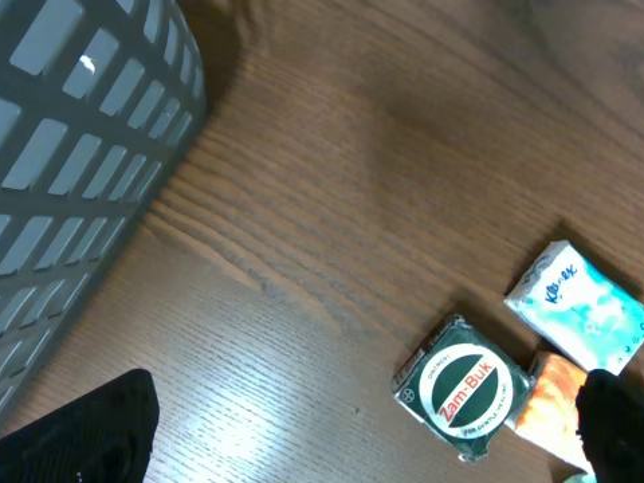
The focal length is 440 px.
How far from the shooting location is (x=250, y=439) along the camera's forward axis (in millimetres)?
288

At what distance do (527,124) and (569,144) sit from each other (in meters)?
0.031

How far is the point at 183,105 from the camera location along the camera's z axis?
242 mm

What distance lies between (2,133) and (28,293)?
0.335 feet

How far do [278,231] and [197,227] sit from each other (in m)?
0.053

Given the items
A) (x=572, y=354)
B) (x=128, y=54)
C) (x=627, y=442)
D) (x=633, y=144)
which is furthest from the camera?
(x=633, y=144)

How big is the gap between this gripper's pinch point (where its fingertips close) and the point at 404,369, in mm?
194

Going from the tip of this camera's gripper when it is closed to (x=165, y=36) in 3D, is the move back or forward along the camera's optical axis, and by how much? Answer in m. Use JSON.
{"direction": "forward", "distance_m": 0.098}

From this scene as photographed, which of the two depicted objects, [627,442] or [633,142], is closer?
[627,442]

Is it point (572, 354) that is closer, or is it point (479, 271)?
point (572, 354)

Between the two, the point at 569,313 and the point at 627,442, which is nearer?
the point at 627,442

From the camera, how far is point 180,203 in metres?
0.296

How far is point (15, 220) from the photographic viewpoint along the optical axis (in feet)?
0.557

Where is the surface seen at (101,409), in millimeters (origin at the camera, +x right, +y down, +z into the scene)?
(-40, 31, 84)

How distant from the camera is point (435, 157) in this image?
28.4 centimetres

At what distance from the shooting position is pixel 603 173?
0.901 feet

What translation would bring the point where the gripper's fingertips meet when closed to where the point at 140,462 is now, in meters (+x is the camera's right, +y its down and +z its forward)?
(-0.047, 0.013, 0.001)

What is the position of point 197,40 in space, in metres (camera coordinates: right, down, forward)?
(-0.082, -0.134, 0.298)

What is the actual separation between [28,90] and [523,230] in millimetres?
264

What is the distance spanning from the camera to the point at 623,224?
0.273 m

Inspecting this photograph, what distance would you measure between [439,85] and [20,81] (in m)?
0.232

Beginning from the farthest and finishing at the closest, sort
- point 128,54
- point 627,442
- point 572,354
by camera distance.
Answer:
point 572,354 → point 128,54 → point 627,442

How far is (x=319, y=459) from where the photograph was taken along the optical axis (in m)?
0.284

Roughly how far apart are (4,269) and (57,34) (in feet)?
0.323

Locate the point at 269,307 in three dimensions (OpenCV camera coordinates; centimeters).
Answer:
(-3.4, 4.3, 28.9)

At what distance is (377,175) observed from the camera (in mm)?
286

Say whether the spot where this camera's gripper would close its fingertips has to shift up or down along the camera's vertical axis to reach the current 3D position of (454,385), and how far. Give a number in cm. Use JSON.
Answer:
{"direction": "down", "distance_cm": 5.2}
